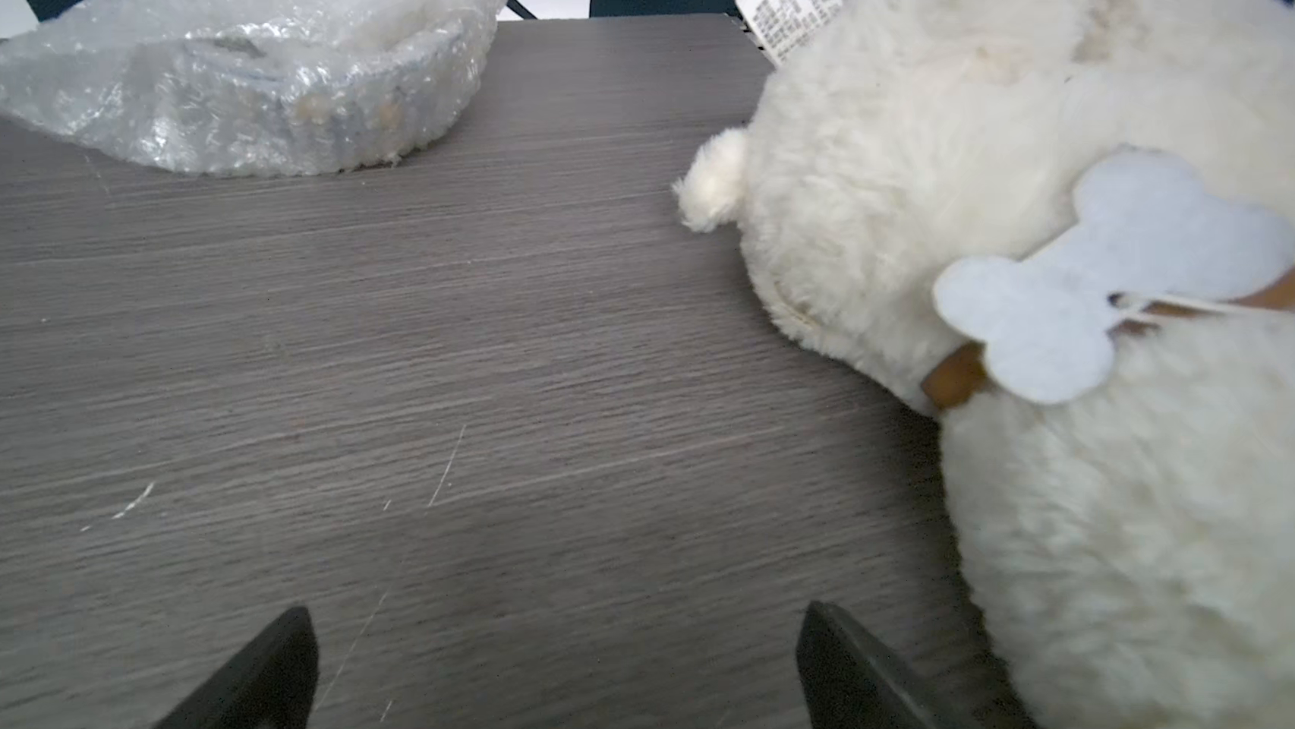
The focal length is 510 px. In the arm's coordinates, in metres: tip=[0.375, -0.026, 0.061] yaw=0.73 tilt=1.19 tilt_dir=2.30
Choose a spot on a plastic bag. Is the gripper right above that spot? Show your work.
Plastic bag: at (290, 52)
Going straight down, the gripper lands at: (575, 676)
Error right in the image: about -0.110 m
Error up in the image: about 0.174 m
Image right, in the arm's axes = (cos(yaw), sin(yaw)) = (cos(0.73), sin(0.73)) = (0.745, 0.667)
Image up, in the arm's axes = (-sin(yaw), cos(yaw)) = (-0.667, 0.745)
Move = error right * image right + error up * image up = -0.110 * (0.745, 0.667) + 0.174 * (-0.667, 0.745) = (-0.198, 0.056) m
Target = tip + move = (0.375, -0.026) + (-0.198, 0.056) = (0.177, 0.030) m
Distance to move = sqrt((-0.198)^2 + 0.056^2) = 0.206 m
Lined up (within 0.02 m)? 0.206 >= 0.02, so no
